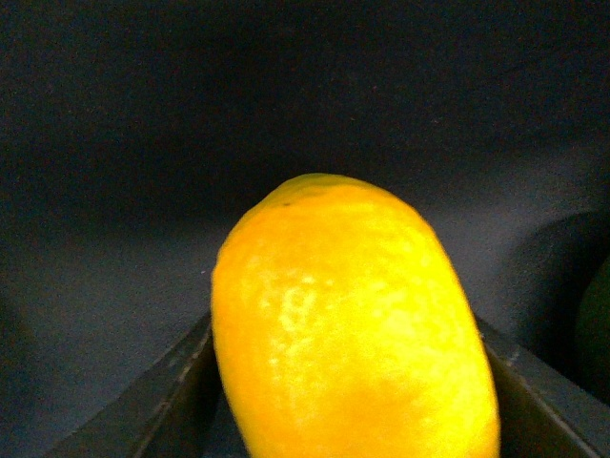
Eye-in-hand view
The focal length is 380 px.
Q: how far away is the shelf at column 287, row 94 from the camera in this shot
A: 13.2cm
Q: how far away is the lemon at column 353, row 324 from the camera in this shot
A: 6.3cm
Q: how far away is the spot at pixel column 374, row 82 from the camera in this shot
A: 13.2cm
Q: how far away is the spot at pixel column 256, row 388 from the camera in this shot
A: 6.7cm
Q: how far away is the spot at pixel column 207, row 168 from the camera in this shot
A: 12.8cm
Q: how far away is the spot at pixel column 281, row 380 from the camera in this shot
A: 6.4cm
